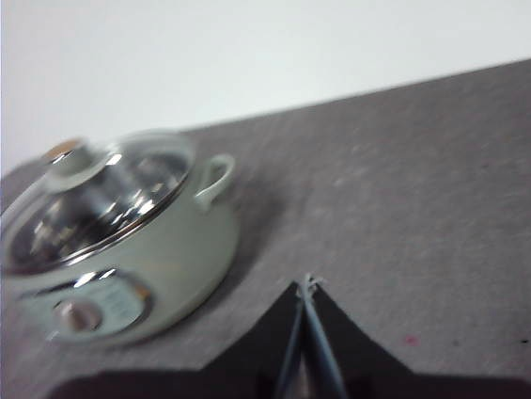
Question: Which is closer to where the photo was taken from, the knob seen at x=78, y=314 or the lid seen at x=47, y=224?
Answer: The knob, by the look of it.

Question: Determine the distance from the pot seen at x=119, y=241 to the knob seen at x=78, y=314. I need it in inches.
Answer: About 3.1 in, straight-line.

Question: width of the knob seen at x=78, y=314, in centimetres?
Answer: Something like 4.0 cm.

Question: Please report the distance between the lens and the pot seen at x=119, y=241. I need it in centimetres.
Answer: 36.3 cm from the camera.

